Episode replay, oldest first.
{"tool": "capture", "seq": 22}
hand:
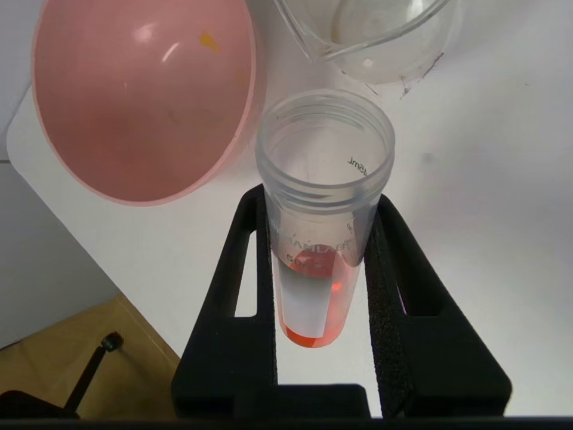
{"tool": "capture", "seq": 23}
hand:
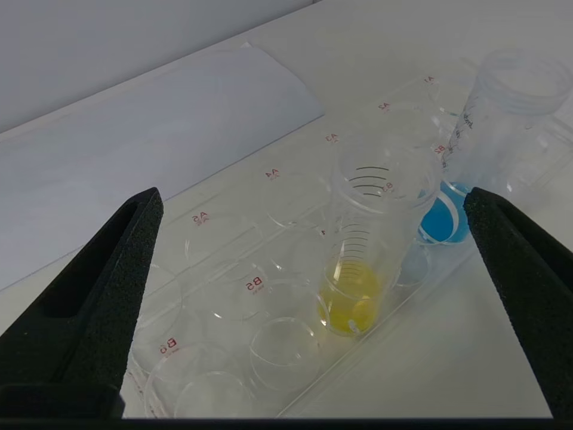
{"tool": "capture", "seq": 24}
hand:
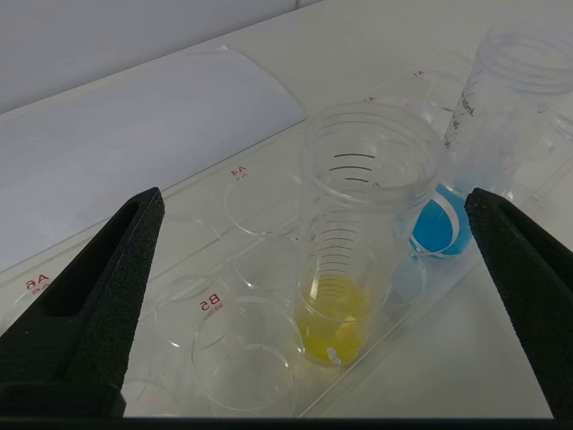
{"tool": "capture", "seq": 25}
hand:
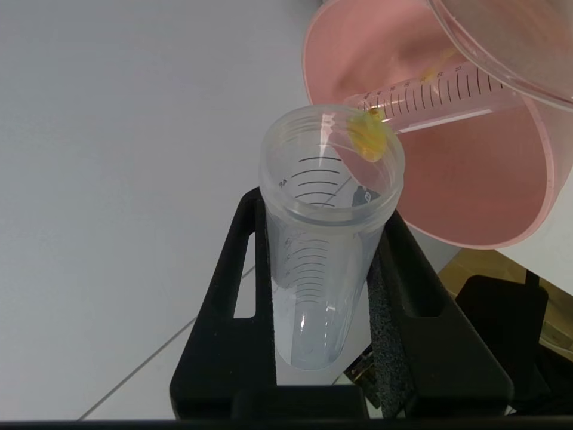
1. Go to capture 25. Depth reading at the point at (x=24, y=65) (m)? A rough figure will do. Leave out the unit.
0.20
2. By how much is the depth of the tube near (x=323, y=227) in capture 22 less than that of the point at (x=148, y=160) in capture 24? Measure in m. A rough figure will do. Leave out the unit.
0.13
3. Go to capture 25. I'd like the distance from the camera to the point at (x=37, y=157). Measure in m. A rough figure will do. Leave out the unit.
0.22
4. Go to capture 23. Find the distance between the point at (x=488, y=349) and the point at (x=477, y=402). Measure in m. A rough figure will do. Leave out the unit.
0.03
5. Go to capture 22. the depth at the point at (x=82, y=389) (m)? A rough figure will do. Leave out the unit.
1.15
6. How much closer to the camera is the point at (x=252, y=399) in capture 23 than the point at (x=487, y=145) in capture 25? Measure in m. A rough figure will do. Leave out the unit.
0.05
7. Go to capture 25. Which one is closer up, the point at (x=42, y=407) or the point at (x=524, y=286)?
point at (x=42, y=407)
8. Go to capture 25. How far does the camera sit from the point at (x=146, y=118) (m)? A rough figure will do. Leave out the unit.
0.25
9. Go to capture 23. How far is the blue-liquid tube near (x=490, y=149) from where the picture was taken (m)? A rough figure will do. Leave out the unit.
0.16
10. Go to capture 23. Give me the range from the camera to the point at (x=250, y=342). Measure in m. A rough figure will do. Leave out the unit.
0.20
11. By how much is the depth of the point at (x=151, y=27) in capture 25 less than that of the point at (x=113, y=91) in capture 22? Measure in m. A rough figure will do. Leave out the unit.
0.04
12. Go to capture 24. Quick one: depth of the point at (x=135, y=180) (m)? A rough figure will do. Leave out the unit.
0.22
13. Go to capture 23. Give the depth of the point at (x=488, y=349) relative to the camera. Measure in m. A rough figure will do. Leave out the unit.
0.21
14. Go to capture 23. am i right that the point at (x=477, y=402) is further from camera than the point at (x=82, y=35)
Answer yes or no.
No
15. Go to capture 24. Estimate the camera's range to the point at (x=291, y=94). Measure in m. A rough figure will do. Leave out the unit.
0.28
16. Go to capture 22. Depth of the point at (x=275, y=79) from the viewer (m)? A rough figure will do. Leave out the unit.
0.26
